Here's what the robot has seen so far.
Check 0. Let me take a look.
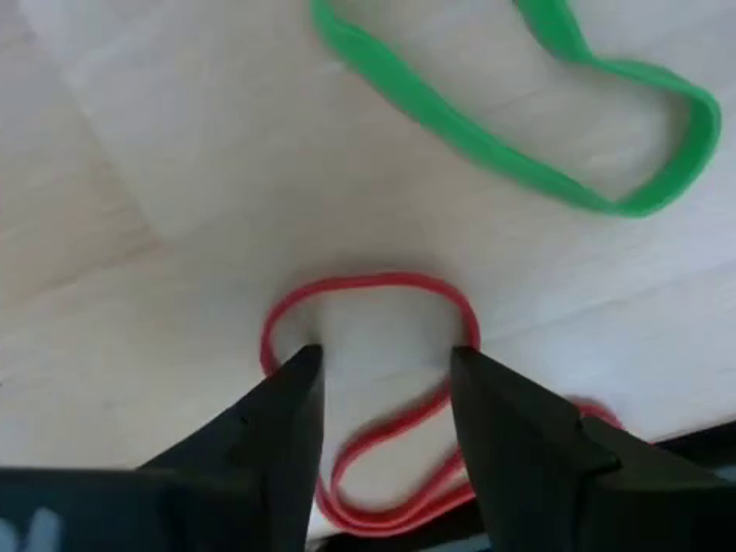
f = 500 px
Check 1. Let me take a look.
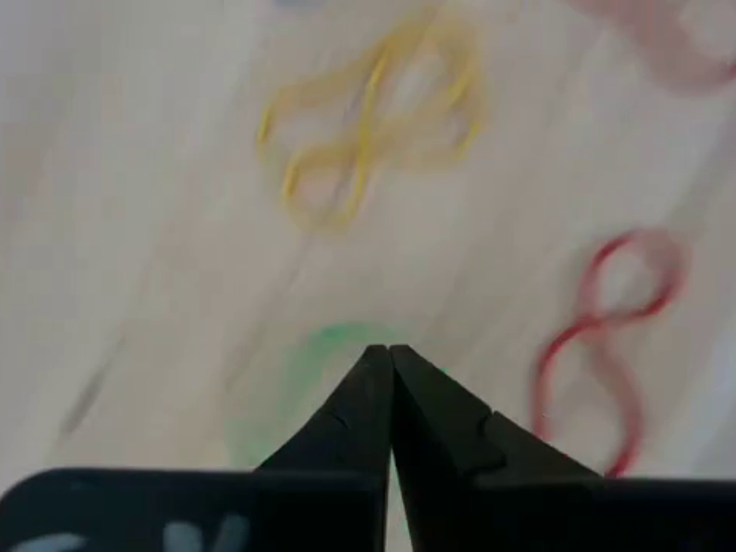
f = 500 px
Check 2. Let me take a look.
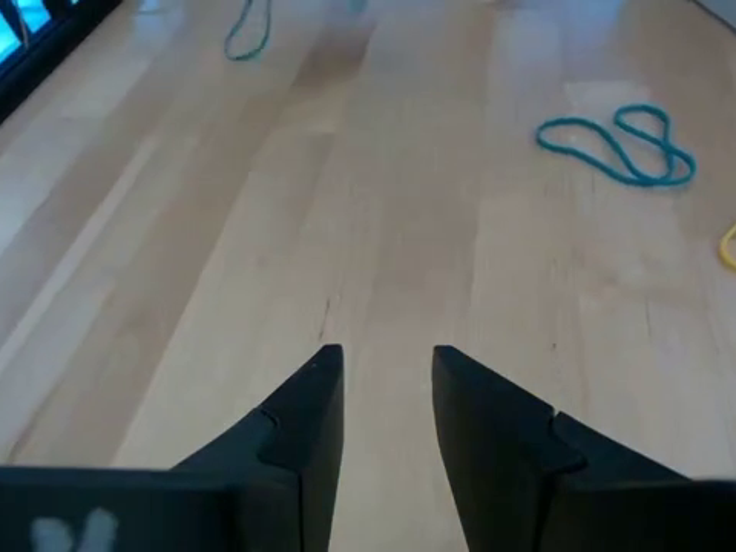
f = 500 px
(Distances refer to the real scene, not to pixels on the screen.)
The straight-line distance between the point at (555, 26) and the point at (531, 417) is 0.38 m.
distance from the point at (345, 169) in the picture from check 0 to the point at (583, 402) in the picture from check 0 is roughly 0.08 m
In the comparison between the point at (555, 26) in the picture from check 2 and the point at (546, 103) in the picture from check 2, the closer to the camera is the point at (546, 103) in the picture from check 2.
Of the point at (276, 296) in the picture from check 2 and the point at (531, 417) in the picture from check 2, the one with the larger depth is the point at (276, 296) in the picture from check 2.
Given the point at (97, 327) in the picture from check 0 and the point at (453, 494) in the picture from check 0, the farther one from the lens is the point at (453, 494) in the picture from check 0.
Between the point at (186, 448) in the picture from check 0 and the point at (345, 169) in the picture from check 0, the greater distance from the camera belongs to the point at (345, 169) in the picture from check 0.
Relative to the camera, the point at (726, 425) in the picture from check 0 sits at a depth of 0.12 m.
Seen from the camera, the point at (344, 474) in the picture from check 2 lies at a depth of 0.19 m.
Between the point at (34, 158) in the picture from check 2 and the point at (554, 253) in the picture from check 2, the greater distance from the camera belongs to the point at (34, 158) in the picture from check 2.
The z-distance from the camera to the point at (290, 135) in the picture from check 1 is 0.16 m.
